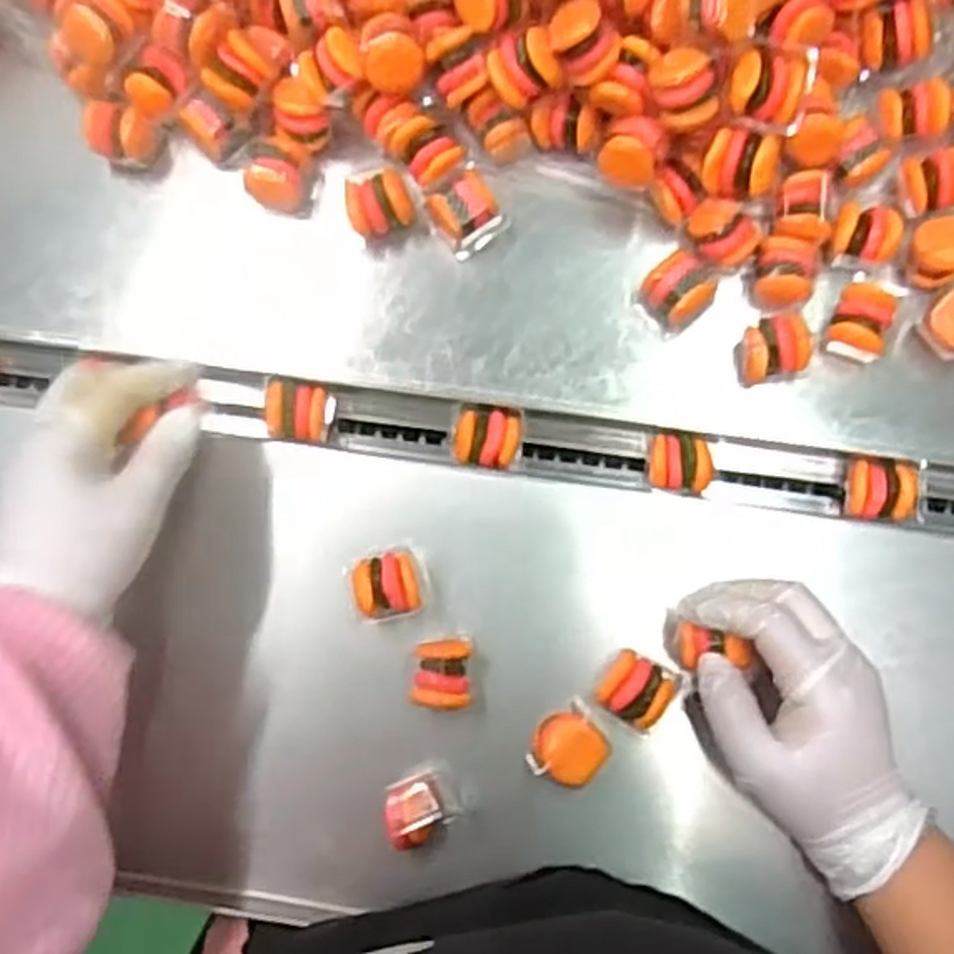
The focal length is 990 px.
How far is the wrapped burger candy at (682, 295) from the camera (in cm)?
50.9
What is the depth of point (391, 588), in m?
0.48
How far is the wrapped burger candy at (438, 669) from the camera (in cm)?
48.6
